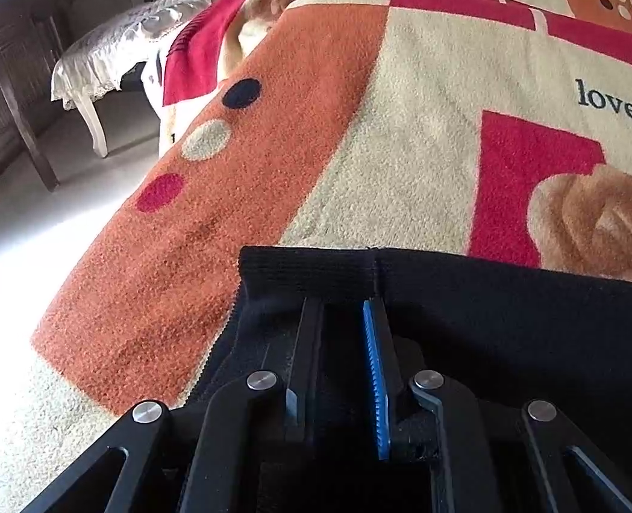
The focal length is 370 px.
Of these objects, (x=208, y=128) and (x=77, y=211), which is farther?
(x=77, y=211)

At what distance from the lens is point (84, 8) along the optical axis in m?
1.35

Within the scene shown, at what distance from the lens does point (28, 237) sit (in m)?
1.07

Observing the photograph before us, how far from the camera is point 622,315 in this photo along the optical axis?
10.4 cm

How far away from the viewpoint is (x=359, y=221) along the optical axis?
172 mm

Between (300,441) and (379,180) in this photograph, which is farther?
(379,180)

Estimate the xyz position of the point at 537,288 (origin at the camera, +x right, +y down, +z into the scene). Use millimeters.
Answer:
(80, 13, 118)

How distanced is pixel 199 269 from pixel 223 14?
450mm

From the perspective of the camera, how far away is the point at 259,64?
0.849ft

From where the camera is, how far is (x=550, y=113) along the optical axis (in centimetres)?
19.8

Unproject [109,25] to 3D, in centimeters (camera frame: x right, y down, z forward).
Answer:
(-68.9, -72.3, 89.5)

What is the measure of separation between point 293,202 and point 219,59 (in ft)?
1.04

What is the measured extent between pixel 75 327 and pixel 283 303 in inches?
4.26

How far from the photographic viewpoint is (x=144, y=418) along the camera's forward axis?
6.9 cm

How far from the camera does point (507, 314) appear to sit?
0.12m

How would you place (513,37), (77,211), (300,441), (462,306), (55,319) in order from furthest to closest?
(77,211), (513,37), (55,319), (462,306), (300,441)

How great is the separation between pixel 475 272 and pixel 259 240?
96 millimetres

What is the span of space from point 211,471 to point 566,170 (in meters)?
0.22

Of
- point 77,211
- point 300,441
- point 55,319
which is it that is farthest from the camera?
point 77,211

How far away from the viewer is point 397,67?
234mm

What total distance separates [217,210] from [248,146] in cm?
5.5

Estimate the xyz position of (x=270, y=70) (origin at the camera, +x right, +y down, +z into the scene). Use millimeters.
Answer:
(-36, -140, 255)
